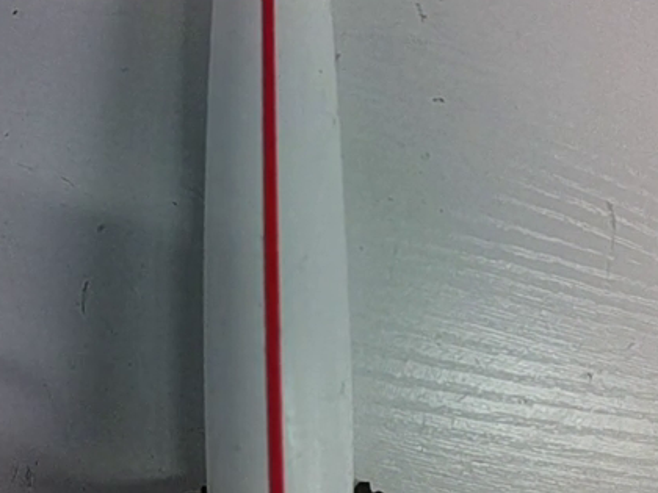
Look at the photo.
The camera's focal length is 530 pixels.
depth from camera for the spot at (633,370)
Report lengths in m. roughly 0.105 meters
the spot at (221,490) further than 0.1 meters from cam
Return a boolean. false
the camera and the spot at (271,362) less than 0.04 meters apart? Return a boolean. false
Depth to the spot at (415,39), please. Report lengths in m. roughly 0.120 meters
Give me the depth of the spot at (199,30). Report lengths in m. roughly 0.119 meters
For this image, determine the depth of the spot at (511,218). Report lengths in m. roughly 0.111 meters
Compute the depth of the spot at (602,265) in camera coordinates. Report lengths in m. roughly 0.110 meters
